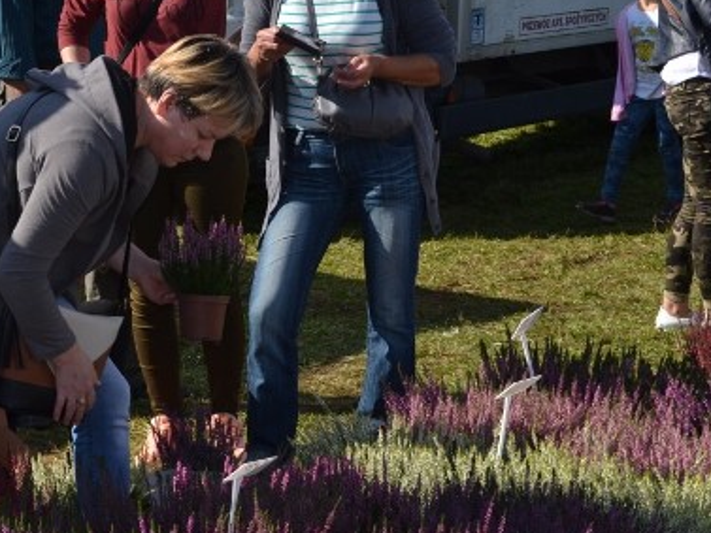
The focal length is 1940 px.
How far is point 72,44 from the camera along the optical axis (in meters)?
6.34

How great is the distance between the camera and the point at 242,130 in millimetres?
4275

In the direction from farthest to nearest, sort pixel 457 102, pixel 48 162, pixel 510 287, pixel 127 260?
pixel 457 102
pixel 510 287
pixel 127 260
pixel 48 162

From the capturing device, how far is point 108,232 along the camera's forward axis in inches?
170

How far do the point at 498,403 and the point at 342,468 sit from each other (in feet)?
3.23

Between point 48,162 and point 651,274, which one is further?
point 651,274

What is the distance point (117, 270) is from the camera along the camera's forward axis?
5252 mm

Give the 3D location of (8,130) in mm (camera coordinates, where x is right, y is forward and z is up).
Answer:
(-763, 4238, 298)

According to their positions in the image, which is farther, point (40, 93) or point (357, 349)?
point (357, 349)

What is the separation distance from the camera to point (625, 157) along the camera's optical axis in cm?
1179

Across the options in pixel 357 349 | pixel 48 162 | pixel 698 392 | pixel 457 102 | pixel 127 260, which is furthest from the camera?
pixel 457 102

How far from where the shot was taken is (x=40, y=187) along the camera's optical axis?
160 inches

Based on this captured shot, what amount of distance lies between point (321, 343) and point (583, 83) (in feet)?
19.5

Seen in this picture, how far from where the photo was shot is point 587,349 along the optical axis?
6447 mm

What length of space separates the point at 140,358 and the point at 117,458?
1.54 metres

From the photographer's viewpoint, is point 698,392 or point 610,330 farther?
point 610,330

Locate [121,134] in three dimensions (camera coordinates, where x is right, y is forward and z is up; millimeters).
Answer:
(-499, 4124, 282)

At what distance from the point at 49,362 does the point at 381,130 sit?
1.65 metres

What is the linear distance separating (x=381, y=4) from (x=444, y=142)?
6.78 metres

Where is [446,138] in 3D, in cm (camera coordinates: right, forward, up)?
(57, 1235, 81)

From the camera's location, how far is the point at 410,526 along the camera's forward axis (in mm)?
4661

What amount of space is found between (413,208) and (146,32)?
1105 millimetres

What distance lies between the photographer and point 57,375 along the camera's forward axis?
170 inches
